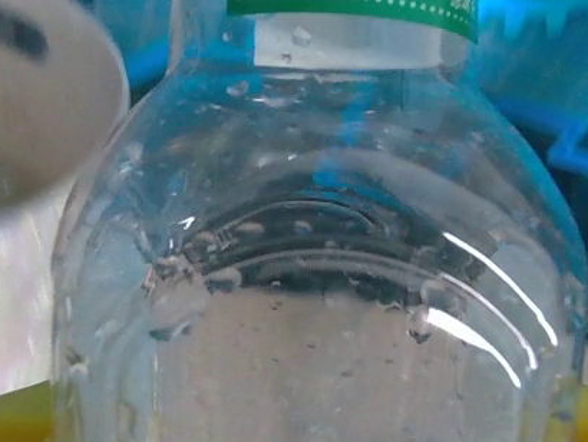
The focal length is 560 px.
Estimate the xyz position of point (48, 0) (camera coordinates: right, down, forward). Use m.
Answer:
(-0.151, -0.135, 0.334)

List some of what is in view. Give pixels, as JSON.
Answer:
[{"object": "green-labelled bottle", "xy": [330, 313]}]

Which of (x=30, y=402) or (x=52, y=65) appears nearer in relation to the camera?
(x=30, y=402)

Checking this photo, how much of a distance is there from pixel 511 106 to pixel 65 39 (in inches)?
14.79

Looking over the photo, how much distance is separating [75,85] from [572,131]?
44.3 centimetres

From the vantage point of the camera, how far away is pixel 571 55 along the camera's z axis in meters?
0.47

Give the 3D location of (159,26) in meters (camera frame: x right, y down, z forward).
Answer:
(-0.102, -0.149, 0.418)

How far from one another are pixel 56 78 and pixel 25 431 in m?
0.33

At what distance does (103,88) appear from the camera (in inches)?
12.08

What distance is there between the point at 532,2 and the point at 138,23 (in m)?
0.31

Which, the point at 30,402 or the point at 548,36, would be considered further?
the point at 548,36

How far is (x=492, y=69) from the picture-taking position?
1.540 ft

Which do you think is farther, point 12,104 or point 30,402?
point 12,104

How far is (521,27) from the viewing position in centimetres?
44.4

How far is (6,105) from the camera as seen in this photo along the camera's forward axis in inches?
15.02

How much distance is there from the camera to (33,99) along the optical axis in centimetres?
36.8

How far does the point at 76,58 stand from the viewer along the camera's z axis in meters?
0.33

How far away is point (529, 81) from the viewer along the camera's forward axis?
0.48 m
